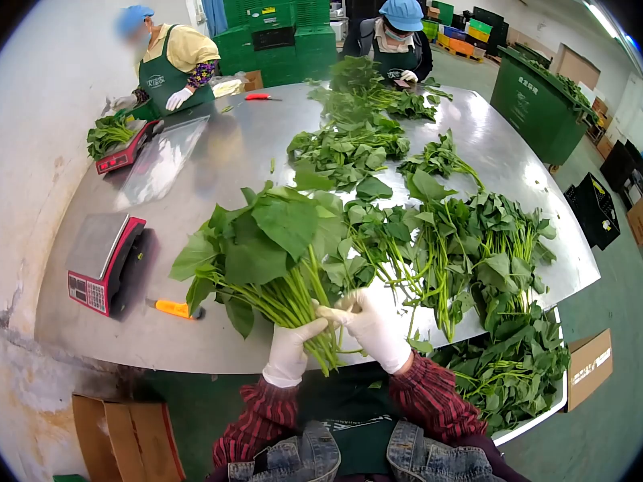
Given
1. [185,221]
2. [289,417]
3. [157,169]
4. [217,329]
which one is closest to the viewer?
[289,417]

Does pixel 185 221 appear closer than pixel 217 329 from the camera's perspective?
No

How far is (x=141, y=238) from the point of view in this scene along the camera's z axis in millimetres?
640

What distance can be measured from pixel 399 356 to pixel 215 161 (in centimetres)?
157.6

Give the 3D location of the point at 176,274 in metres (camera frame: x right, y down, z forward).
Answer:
(-0.216, 0.048, 0.321)

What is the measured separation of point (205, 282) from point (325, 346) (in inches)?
8.07

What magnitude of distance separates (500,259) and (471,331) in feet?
0.592

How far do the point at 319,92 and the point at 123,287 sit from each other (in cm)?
110.7

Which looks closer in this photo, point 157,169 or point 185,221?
point 185,221

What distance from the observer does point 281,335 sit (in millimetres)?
350

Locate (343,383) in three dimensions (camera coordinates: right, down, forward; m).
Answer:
(0.053, 0.336, 0.511)

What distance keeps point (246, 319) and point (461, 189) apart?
0.762 metres

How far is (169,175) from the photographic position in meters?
0.787

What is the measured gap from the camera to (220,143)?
4.653ft

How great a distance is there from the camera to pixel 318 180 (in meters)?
0.322

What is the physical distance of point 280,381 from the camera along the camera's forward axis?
1.030ft

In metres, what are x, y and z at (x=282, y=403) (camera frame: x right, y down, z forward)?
(-0.059, 0.247, 0.315)

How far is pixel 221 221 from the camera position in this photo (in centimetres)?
36.5

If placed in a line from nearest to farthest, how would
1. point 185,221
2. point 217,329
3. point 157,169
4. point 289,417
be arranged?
point 289,417 < point 217,329 < point 185,221 < point 157,169

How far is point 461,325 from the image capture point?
0.484 metres

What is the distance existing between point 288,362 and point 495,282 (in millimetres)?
474

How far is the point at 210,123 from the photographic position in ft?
4.032

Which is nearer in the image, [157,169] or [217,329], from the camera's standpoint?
[217,329]
